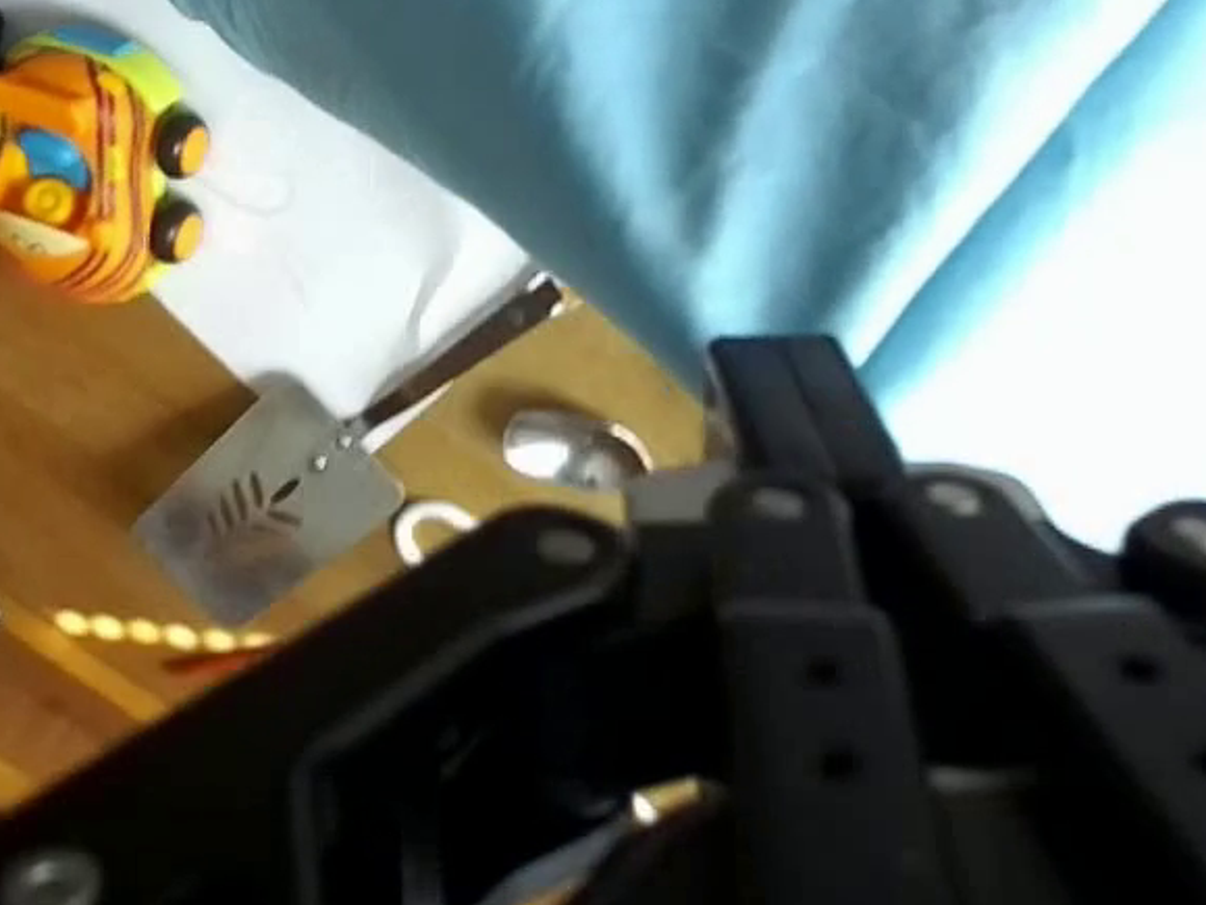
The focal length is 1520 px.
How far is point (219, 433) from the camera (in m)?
0.74
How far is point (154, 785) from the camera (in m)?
0.09
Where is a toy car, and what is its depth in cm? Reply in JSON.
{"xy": [77, 169], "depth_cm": 62.4}
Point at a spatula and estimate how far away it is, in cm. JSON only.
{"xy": [271, 502], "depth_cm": 71.0}
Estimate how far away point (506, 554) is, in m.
0.12
